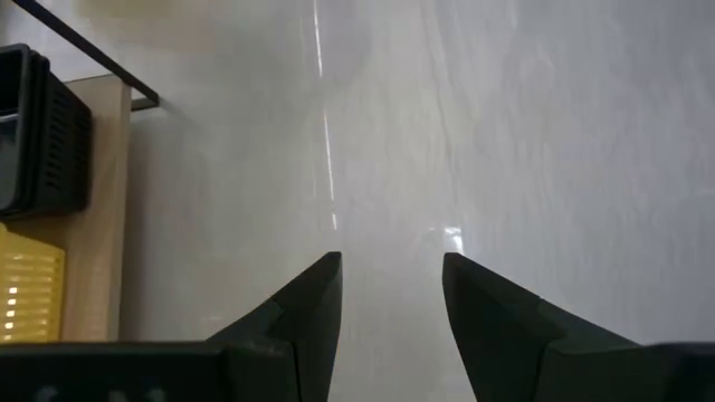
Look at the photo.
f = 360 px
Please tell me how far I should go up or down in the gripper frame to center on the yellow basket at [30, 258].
down 6.1 centimeters
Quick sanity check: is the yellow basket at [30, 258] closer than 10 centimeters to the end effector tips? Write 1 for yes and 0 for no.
0
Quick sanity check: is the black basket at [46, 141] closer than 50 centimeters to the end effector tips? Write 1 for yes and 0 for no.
1
